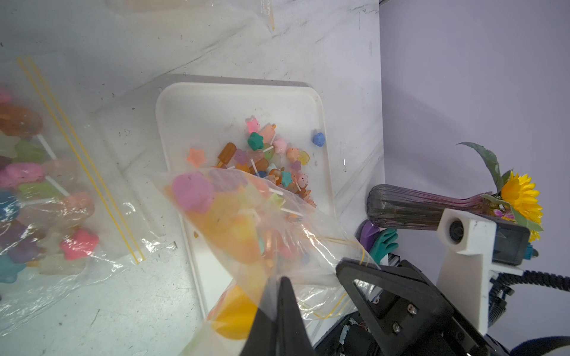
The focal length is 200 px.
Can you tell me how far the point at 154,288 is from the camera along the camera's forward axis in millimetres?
215

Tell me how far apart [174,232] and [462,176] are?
638 millimetres

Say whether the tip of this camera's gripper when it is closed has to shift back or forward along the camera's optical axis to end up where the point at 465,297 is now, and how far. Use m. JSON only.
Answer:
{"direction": "forward", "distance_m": 0.074}

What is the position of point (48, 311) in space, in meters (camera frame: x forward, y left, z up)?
(0.167, 0.194, -0.107)

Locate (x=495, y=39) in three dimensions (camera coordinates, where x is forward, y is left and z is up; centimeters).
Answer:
(42.2, -45.4, 27.0)

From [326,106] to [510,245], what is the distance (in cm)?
30.9

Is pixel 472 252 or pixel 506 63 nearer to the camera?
pixel 472 252

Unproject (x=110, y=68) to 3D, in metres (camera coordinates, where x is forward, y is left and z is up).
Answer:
(0.187, 0.160, 0.095)

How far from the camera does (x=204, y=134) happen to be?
24.1 cm

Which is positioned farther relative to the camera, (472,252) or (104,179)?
(104,179)

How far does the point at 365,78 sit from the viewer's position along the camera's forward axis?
484mm

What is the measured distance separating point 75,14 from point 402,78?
2.173ft

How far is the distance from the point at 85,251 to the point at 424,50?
2.420 feet

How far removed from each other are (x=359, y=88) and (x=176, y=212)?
0.451 meters

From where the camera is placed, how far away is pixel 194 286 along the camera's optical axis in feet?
0.789

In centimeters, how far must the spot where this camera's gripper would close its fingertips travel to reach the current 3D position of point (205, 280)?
19.1

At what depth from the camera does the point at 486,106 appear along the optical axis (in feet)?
1.469

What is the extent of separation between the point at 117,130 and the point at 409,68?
661mm

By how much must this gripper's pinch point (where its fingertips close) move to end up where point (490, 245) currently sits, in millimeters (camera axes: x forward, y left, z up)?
(61, -165, -1)

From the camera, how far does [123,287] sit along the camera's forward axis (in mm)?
198

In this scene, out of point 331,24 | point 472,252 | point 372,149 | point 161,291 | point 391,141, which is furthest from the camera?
point 391,141

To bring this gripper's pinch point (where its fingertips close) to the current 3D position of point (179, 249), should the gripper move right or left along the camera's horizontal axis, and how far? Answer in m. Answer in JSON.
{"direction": "left", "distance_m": 0.117}

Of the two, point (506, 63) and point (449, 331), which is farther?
point (506, 63)

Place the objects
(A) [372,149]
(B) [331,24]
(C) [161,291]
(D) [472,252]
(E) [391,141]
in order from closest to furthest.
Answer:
1. (D) [472,252]
2. (C) [161,291]
3. (B) [331,24]
4. (A) [372,149]
5. (E) [391,141]

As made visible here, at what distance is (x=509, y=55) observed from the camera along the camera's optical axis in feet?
1.346

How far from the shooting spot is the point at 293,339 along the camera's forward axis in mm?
61

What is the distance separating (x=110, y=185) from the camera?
0.622 ft
